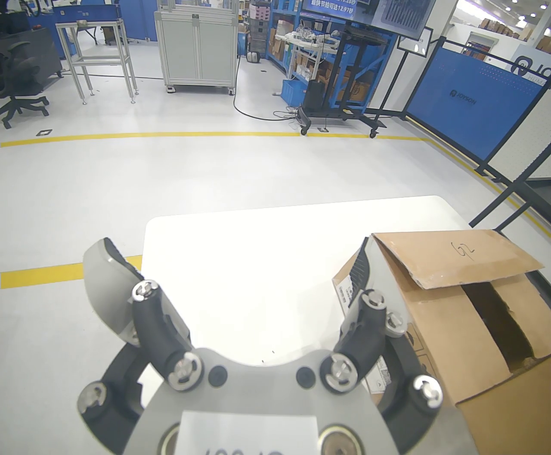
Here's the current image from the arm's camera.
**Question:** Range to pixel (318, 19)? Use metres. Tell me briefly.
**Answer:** It's roughly 2.53 meters from the lens.

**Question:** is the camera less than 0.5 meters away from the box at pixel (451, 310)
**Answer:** Yes.

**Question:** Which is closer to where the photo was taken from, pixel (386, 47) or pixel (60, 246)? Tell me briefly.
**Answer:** pixel (60, 246)

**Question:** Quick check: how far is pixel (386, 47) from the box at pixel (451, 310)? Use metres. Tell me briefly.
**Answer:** Roughly 3.50 meters in a straight line.

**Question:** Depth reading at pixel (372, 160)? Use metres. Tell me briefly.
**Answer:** Its depth is about 2.18 meters.

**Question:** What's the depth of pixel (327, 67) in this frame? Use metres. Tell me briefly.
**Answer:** Somewhere near 2.58 meters.

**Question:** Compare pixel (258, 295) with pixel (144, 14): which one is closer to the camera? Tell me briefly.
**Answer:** Should be pixel (258, 295).

